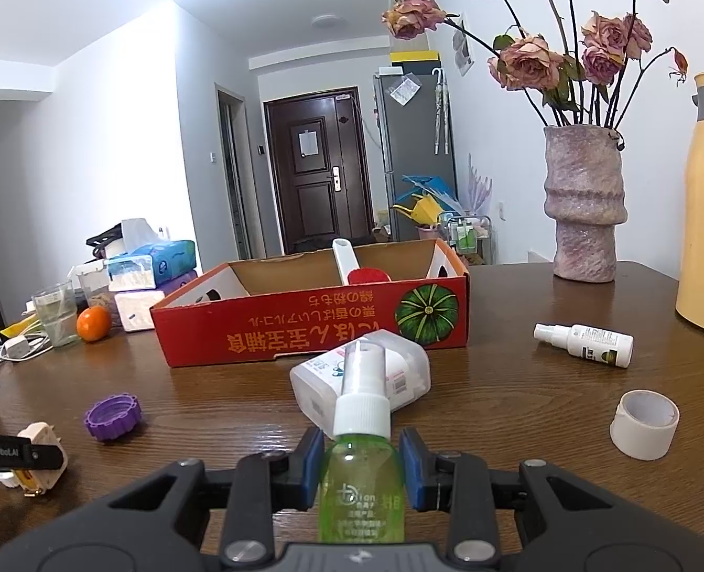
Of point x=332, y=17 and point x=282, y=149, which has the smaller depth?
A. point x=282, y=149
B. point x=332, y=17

B.

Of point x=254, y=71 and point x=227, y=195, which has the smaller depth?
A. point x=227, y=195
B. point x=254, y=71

A.

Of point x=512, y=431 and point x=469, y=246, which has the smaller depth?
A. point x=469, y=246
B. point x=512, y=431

B.

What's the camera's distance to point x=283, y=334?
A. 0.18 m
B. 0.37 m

B.

